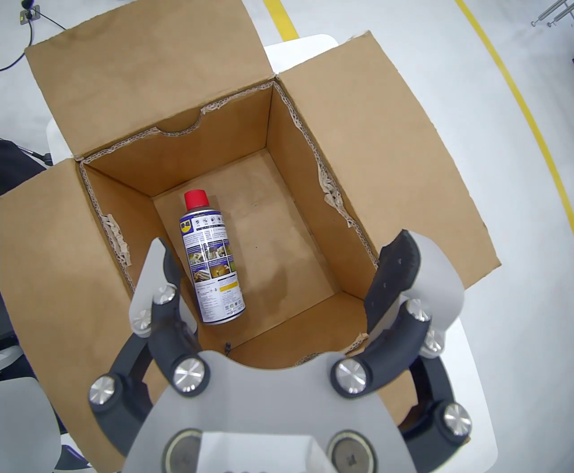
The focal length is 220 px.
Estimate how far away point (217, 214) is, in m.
0.318
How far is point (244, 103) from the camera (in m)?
0.251
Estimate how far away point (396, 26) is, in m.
1.275
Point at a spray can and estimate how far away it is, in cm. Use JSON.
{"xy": [206, 242], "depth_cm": 29.9}
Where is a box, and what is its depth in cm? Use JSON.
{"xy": [315, 161], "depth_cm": 24.2}
